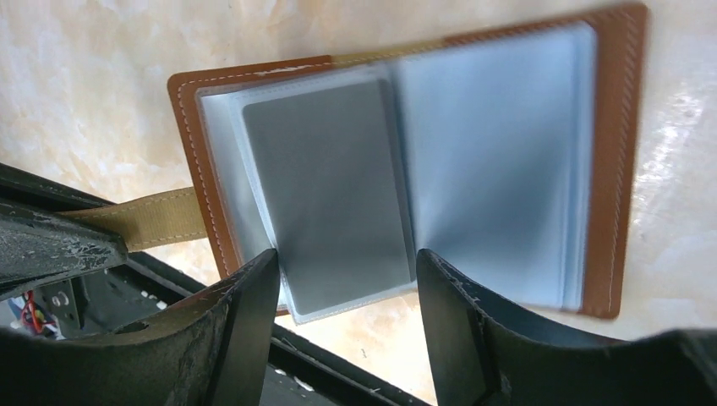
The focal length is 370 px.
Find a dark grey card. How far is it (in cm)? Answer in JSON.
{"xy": [322, 133], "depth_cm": 13.0}
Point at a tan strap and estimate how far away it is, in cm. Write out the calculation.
Location: (155, 220)
Opposite edges: (128, 201), (138, 250)
Span in pixels = sqrt((138 - 128)^2 + (250 - 201)^2) = 50 px
Physical span: about 1.9 cm
Depth = focal length * physical span / span in pixels = 370 * 1.9 / 50 = 14.1 cm
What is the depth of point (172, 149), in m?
0.210
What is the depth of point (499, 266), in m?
0.141
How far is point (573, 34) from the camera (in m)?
0.112
